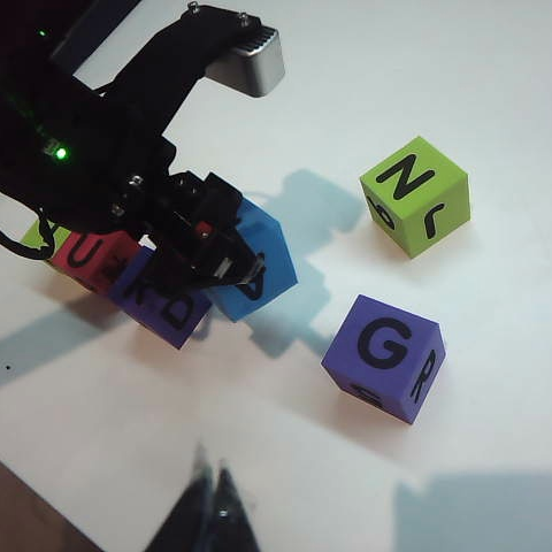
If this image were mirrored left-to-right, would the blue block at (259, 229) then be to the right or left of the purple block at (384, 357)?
right

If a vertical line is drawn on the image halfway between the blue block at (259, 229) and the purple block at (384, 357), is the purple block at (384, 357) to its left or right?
right

